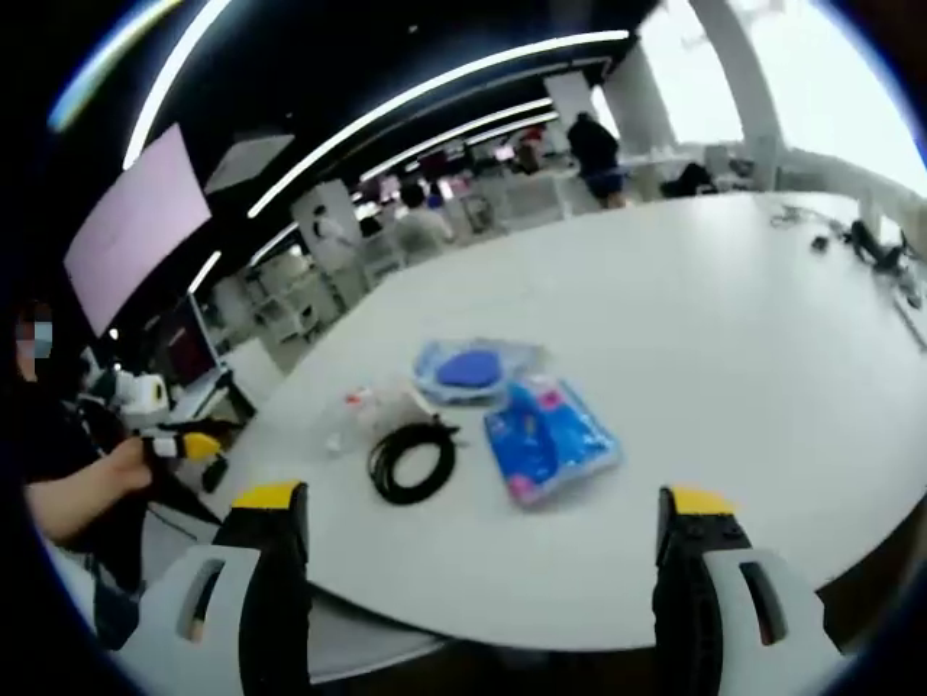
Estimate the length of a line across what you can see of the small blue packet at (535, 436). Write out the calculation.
Physical size ≈ 10.7 cm
Endpoints: (495, 455), (589, 412)
Size in pixels = √((589 − 495)² + (455 − 412)²) = 103 px
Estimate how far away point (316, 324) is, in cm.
366.8
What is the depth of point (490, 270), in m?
0.840
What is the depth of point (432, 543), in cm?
24.6
